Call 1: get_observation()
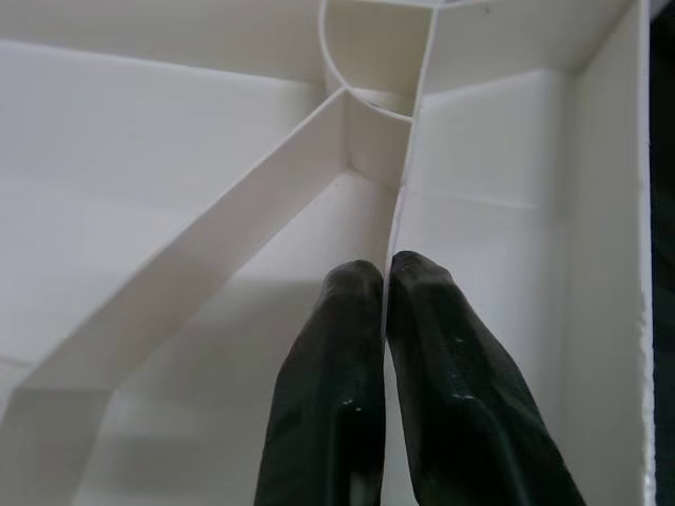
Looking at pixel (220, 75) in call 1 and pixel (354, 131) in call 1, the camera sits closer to pixel (354, 131) in call 1.
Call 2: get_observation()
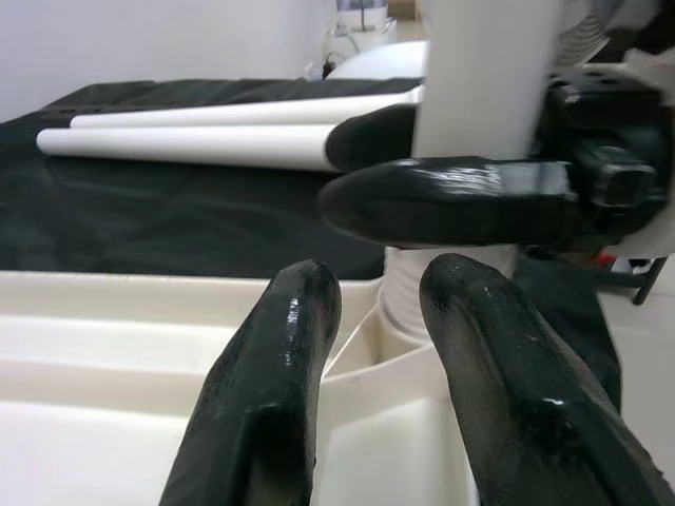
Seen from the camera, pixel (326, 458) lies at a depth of 15.2 centimetres.
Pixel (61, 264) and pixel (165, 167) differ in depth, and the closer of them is pixel (61, 264).
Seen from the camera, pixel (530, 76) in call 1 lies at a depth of 16.7 centimetres.
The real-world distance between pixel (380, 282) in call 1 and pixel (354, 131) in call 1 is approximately 8.3 centimetres.
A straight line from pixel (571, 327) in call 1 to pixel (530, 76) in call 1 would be 10.0 centimetres long.
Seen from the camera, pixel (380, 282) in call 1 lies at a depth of 8.6 centimetres.
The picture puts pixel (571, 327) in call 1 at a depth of 13.0 centimetres.
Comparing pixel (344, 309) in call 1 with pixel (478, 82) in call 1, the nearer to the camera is pixel (344, 309) in call 1.
